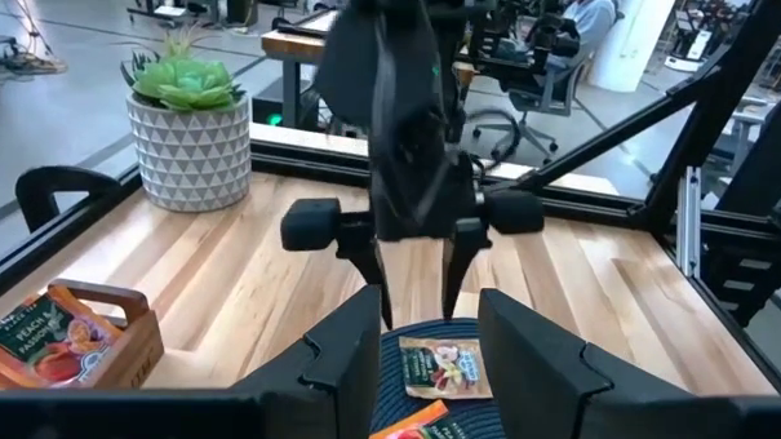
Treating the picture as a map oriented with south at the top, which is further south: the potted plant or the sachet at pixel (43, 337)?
the potted plant
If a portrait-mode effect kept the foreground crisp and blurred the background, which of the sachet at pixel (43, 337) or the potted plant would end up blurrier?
the potted plant
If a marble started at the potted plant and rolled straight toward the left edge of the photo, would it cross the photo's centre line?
no
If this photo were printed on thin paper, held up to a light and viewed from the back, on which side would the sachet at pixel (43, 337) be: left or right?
right
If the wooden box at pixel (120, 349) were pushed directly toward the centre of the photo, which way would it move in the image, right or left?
right
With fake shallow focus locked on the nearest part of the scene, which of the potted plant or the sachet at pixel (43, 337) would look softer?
the potted plant
